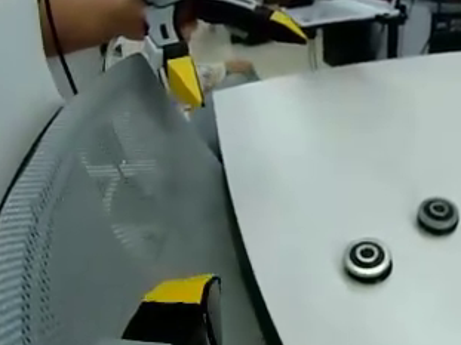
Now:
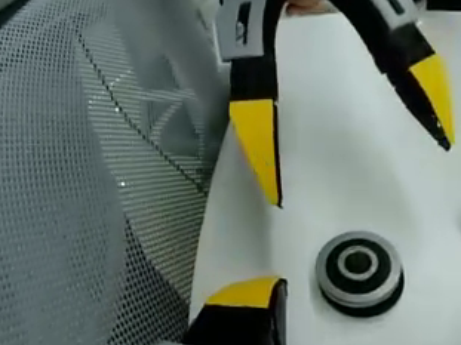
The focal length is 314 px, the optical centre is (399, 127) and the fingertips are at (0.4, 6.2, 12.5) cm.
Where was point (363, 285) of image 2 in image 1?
[370, 264]
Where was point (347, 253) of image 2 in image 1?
[361, 248]
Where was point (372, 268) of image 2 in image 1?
[375, 255]
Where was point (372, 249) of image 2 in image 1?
[374, 245]
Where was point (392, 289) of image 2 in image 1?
[389, 262]
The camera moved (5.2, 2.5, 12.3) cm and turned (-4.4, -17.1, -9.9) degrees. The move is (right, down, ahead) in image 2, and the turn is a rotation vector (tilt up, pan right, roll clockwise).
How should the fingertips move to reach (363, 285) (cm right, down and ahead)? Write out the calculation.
In image 1: (370, 264)
Lens distortion: large, but it has little effect on this depth
Without the rotation = (370, 264) rotated by (4.4, 17.1, 9.9) degrees = (443, 238)
Disparity in x = 443 − 363 = 80 px
Pixels from centre = 443 − 399 = 44 px
Depth = (focal length × move right − pixels from centre × move ahead) ÷ disparity = (314 × 5.2 − 44 × 12.3) ÷ 80 = (1632.8 − 541.2) ÷ 80 = 1091.6 ÷ 80 = 13.6 cm
Right of the camera ≈ -1.7 cm
Down from the camera ≈ 7.6 cm
Offset = (right, down, depth) − fingertips = (-1.7, 7.6, 13.6) − (0.4, 6.2, 12.5) = (-2.1, 1.4, 1.1) cm
Would closing now pinch that exact spot? maybe
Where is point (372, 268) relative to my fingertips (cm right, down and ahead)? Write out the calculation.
In image 1: (375, 255)
Lens distortion: large, but it has little effect on this depth
Without the rotation = (375, 255) rotated by (4.4, 17.1, 9.9) degrees = (449, 231)
Disparity in x = 449 − 372 = 77 px
Pixels from centre = 449 − 399 = 50 px
Depth = (focal length × move right − pixels from centre × move ahead) ÷ disparity = (314 × 5.2 − 50 × 12.3) ÷ 77 = (1632.8 − 615) ÷ 77 = 1017.8 ÷ 77 = 13.2 cm
Right of the camera ≈ -1.2 cm
Down from the camera ≈ 6.4 cm
Offset = (right, down, depth) − fingertips = (-1.2, 6.4, 13.2) − (0.4, 6.2, 12.5) = (-1.6, 0.2, 0.7) cm
Would closing now pinch that exact spot? maybe
